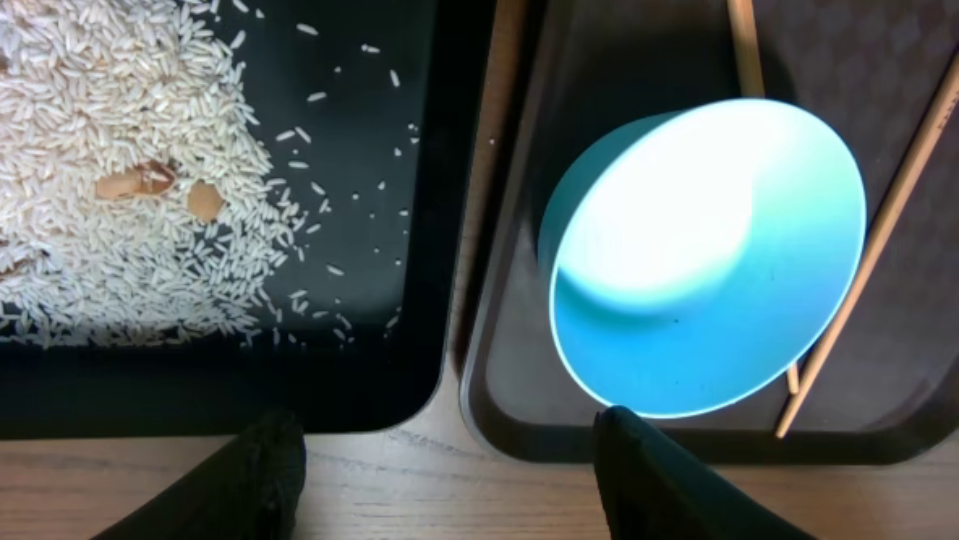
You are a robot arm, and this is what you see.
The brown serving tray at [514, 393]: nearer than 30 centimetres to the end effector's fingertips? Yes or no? yes
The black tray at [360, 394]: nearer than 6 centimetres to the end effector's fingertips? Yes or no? no
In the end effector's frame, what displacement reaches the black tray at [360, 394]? left 3.2 centimetres; down 6.7 centimetres; forward 8.6 centimetres
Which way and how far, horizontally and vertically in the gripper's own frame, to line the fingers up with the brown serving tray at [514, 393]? right 3.3 centimetres; down 9.7 centimetres
